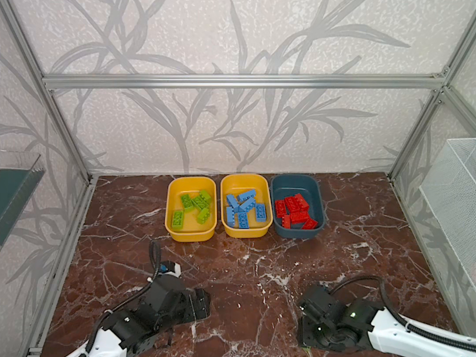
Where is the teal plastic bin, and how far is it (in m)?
(313, 195), 1.137 m
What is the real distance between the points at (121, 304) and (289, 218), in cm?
62.1
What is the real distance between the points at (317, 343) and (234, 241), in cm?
40.9
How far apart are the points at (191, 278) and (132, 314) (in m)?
0.351
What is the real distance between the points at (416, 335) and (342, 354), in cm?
36.1
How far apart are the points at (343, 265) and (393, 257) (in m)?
0.166
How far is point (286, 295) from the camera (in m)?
0.930
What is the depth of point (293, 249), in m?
1.029
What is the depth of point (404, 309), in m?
0.909
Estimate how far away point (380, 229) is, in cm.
107.6
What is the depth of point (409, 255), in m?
1.014
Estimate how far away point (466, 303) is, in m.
0.915
